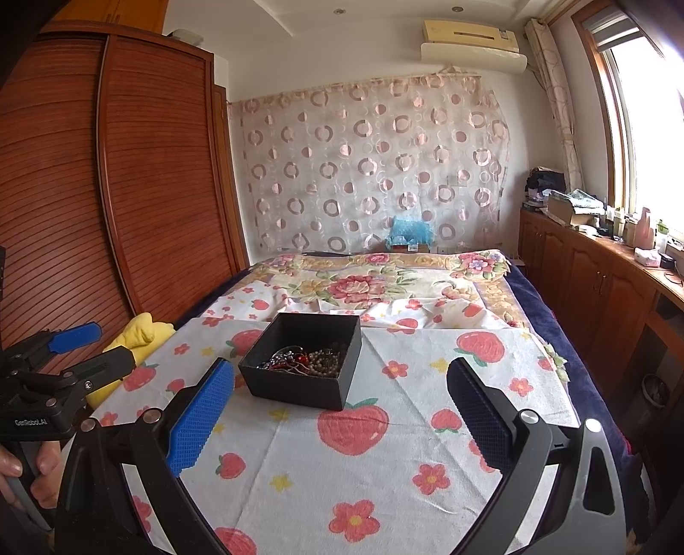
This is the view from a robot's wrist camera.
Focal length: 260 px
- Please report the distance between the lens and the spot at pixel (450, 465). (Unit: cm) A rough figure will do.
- 20 cm
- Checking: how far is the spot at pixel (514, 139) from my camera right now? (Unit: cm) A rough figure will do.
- 154 cm
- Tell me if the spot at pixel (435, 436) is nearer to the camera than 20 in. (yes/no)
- yes
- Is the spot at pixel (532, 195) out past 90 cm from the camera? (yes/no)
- yes
